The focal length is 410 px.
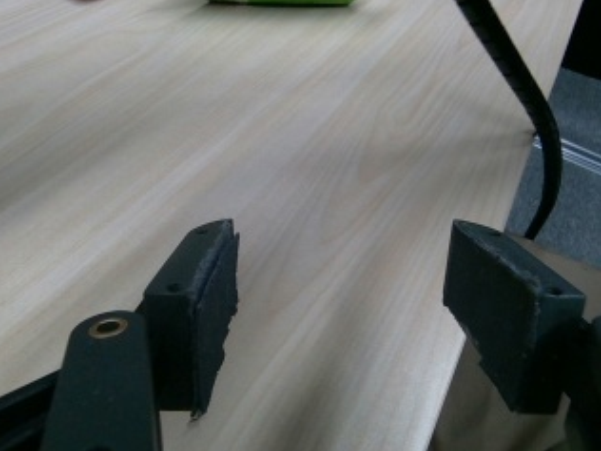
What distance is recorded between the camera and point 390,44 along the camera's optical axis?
27.7 cm

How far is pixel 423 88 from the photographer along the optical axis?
0.251 meters

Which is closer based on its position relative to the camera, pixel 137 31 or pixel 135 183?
pixel 135 183

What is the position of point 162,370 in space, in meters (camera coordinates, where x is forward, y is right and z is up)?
(0.073, -0.024, -0.026)

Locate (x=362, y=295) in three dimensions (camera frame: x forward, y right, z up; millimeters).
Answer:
(162, 24, -28)

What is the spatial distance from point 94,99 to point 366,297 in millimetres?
174

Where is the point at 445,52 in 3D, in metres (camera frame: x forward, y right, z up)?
(0.279, 0.099, 0.118)

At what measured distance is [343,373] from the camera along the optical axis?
0.467ft

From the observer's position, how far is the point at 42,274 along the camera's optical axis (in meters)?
0.156

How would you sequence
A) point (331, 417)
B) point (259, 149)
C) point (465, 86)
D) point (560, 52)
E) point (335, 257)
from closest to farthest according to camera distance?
point (331, 417), point (335, 257), point (259, 149), point (465, 86), point (560, 52)

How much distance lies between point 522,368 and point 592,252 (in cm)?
110.9

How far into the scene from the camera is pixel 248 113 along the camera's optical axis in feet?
0.728

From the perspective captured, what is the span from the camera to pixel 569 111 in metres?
1.288

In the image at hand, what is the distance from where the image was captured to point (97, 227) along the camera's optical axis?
17.1 cm

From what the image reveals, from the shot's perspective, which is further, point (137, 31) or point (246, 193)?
point (137, 31)

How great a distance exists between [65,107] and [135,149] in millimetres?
50

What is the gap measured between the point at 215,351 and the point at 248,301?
0.072 meters

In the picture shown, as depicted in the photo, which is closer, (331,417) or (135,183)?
(331,417)

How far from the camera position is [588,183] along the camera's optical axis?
109.9 cm

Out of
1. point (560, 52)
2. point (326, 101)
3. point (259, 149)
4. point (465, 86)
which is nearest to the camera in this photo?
point (259, 149)

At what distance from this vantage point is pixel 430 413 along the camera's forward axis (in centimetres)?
13.6

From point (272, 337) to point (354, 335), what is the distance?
0.098 ft

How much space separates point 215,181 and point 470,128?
14.5 centimetres
